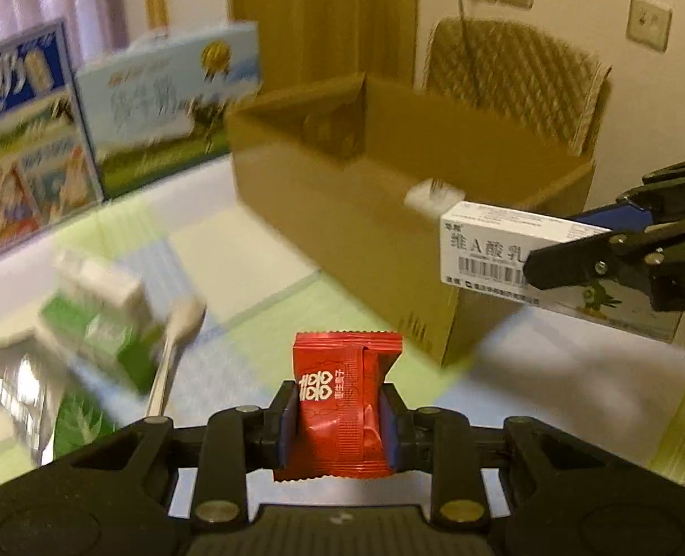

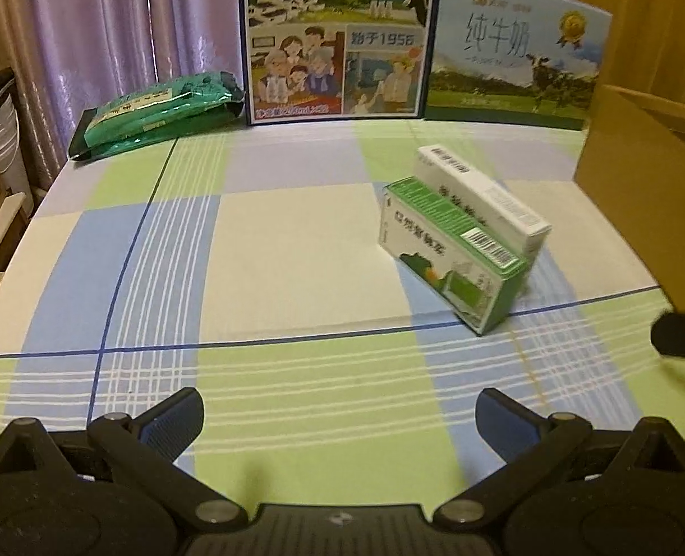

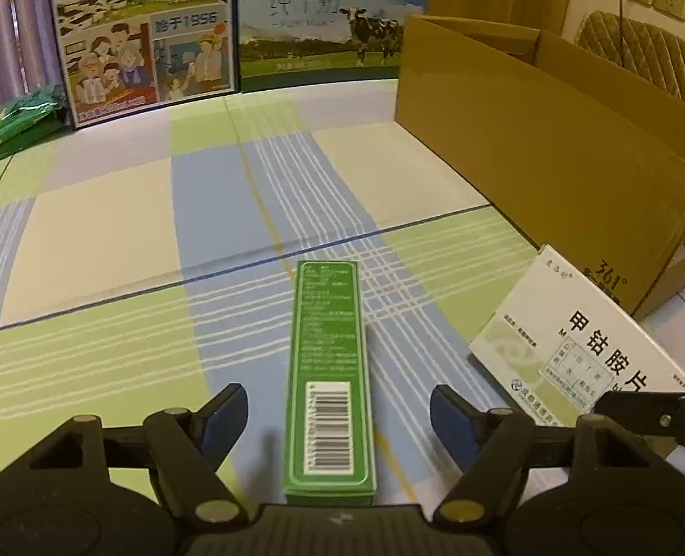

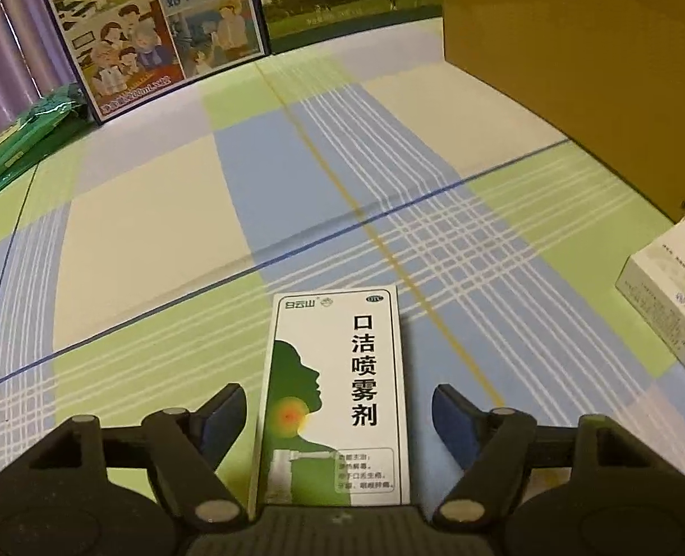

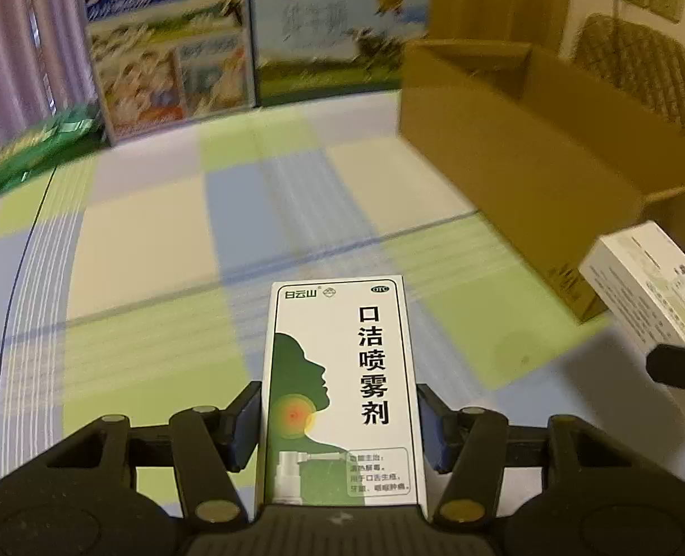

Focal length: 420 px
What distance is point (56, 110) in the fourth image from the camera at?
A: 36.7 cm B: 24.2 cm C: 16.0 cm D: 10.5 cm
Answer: A: 36.7 cm
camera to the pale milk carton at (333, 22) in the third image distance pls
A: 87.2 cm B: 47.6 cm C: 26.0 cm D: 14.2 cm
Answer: B: 47.6 cm
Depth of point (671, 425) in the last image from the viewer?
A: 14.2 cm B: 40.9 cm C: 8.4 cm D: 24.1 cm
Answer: D: 24.1 cm
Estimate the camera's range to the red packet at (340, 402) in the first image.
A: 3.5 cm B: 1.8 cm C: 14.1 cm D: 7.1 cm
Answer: C: 14.1 cm
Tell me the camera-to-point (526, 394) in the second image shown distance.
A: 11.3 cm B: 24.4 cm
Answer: B: 24.4 cm
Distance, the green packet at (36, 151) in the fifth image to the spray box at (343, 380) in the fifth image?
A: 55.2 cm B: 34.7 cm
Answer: A: 55.2 cm
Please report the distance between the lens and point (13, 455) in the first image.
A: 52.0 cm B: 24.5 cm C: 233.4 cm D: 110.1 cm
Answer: B: 24.5 cm
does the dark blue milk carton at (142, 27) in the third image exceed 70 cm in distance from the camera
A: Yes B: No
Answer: B: No
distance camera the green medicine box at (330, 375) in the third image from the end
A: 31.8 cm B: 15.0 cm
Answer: B: 15.0 cm
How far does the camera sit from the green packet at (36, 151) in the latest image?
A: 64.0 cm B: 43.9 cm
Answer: B: 43.9 cm
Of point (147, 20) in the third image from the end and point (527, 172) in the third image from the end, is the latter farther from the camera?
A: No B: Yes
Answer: A: No
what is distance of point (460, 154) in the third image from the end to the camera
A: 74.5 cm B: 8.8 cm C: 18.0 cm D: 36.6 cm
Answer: D: 36.6 cm
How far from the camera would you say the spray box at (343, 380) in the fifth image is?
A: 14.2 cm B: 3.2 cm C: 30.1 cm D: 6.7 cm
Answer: A: 14.2 cm
